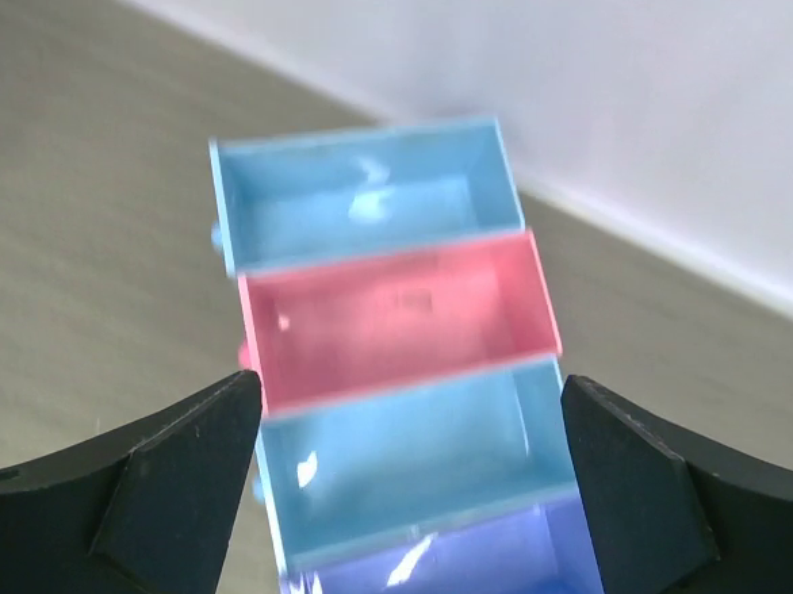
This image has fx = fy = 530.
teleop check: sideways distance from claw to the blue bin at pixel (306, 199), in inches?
left: 3.0
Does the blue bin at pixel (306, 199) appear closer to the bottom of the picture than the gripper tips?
no
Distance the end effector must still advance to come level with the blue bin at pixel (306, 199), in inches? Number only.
8.4
